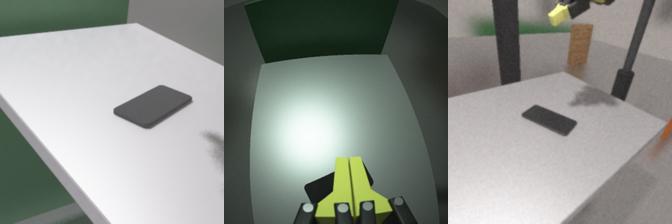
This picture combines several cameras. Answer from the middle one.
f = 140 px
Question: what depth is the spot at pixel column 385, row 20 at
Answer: approximately 46.3 centimetres

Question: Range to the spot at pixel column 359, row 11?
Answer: approximately 42.2 centimetres

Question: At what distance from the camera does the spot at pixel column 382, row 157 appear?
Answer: approximately 35.7 centimetres

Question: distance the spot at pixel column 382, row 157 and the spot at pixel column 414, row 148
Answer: approximately 10.9 centimetres

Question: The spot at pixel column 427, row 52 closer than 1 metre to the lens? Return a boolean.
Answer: false

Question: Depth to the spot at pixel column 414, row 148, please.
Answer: approximately 37.3 centimetres

